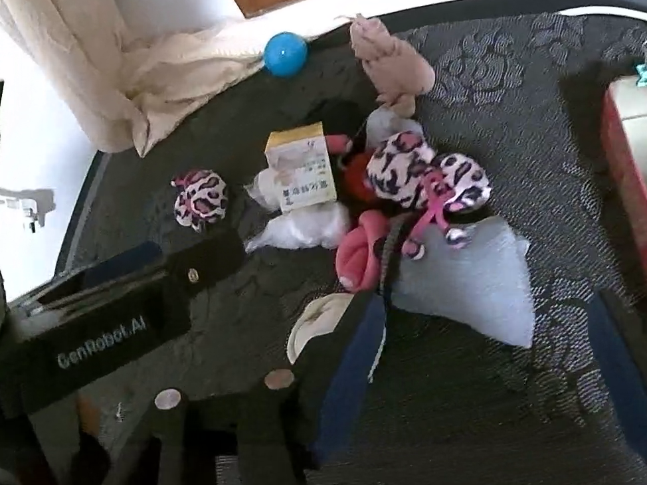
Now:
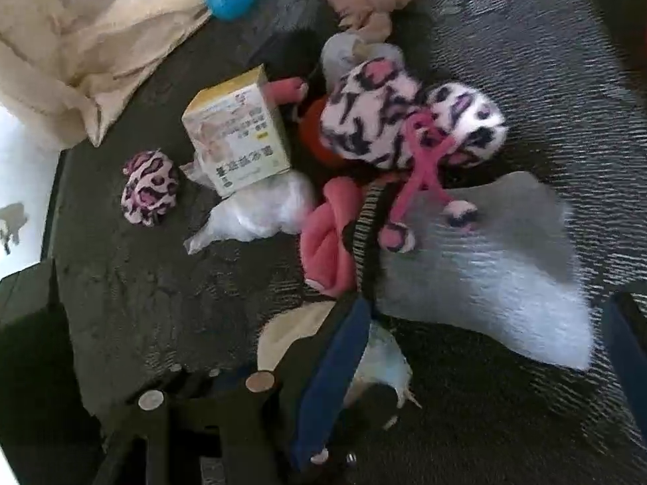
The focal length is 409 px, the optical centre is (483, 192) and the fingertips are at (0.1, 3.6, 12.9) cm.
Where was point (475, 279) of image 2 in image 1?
[461, 287]
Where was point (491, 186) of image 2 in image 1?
[477, 225]
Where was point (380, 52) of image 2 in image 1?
[409, 126]
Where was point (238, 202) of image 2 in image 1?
[293, 217]
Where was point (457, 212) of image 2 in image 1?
[455, 237]
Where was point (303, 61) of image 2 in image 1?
[348, 123]
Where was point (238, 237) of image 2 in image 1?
[284, 245]
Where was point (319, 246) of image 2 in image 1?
[353, 256]
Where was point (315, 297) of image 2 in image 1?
[343, 291]
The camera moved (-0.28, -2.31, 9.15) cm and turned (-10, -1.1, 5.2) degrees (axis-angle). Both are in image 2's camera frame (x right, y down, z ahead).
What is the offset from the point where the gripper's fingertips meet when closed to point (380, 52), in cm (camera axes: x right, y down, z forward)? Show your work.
Same point in image 1: (409, 126)
Lens distortion: too large to triangulate
Depth by eye ≈ 22.2 cm
Right of the camera ≈ -6.0 cm
Down from the camera ≈ -8.1 cm
Offset = (right, down, depth) − fingertips = (-6.0, -8.1, 22.2) − (0.1, 3.6, 12.9) = (-6.1, -11.7, 9.3) cm
Is that point where the fingertips would close? no
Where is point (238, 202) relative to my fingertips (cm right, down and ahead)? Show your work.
Same point in image 1: (293, 217)
Lens distortion: too large to triangulate
Depth by eye ≈ 19.7 cm
Right of the camera ≈ -13.6 cm
Down from the camera ≈ 0.6 cm
Offset = (right, down, depth) − fingertips = (-13.6, 0.6, 19.7) − (0.1, 3.6, 12.9) = (-13.7, -3.0, 6.8) cm
Is that point where the fingertips would close? no
